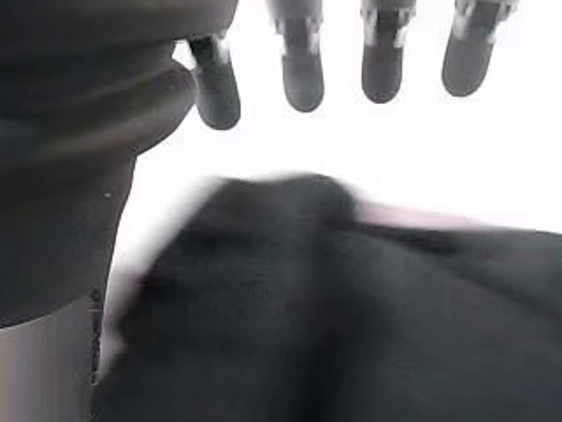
Less than 23mm between the lens and the spot at (50, 32)? Answer in JSON.
Answer: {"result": false}
Checking: how far is the spot at (92, 336) from my camera right now in mm? A rough figure will do. Answer in JSON.
Answer: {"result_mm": 79}
Does the camera see the spot at (554, 69) at a greater distance than the spot at (30, 104)? Answer in JSON.
Answer: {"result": true}
Using depth, how far is the spot at (44, 287) from the spot at (30, 104) in mm? A rough figure will do. Answer in JSON.
Answer: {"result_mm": 22}
What is the depth value of the spot at (44, 287) in mm? A rough figure will do. Answer in JSON.
Answer: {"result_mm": 66}
Which has the larger depth value, the spot at (180, 111) or the spot at (392, 37)? Answer in JSON.
Answer: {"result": "spot at (392, 37)"}
